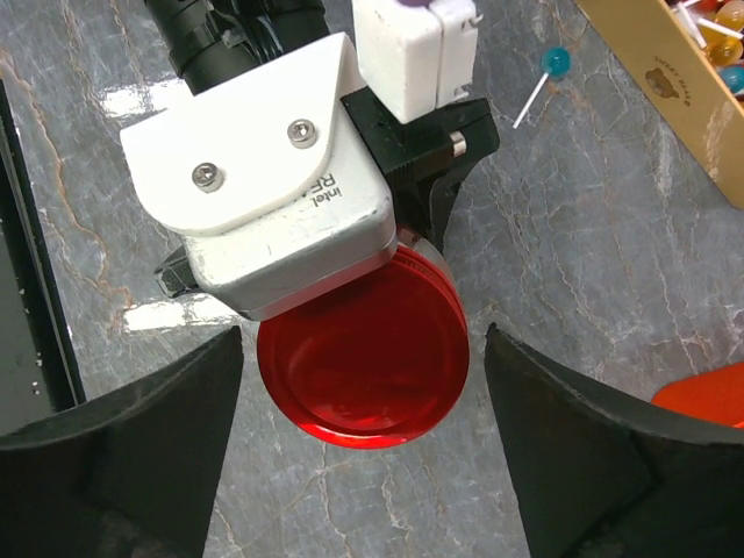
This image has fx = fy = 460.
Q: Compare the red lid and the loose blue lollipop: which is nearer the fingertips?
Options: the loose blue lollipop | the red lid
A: the red lid
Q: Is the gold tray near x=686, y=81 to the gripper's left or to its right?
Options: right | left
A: right
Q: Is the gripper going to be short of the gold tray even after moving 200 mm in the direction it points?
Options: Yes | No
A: No
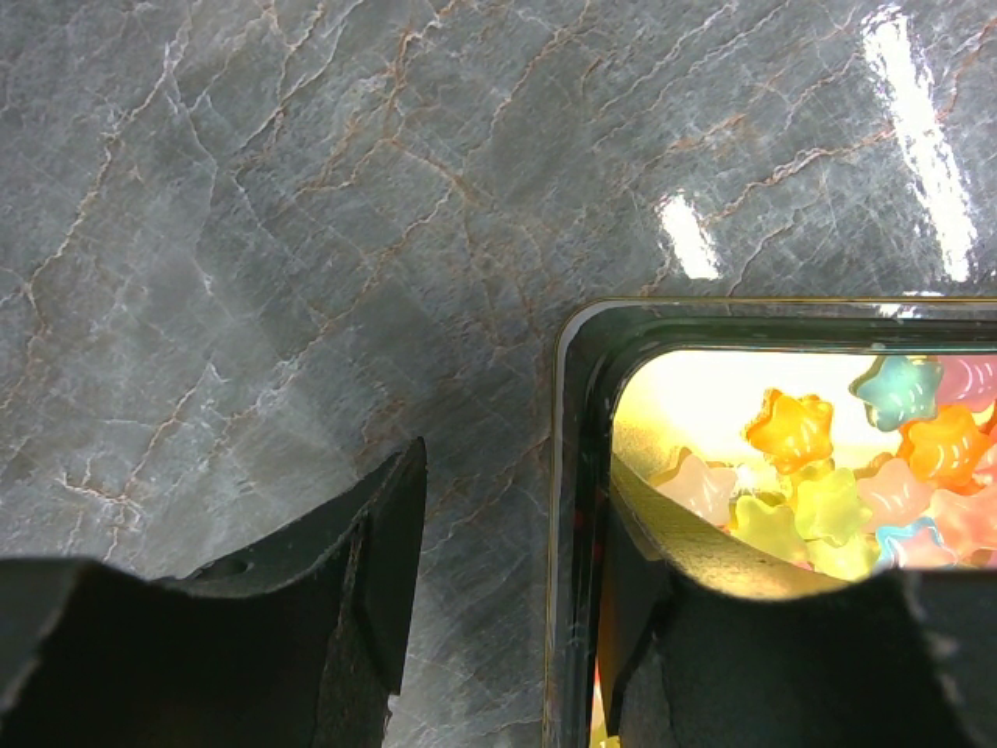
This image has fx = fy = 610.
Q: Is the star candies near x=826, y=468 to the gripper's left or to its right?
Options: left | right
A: right
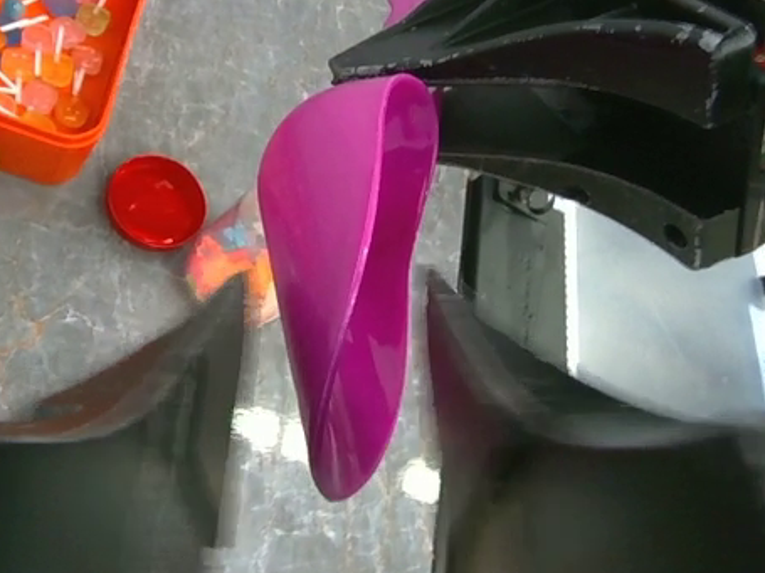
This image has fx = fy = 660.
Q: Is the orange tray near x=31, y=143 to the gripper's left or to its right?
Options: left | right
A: left
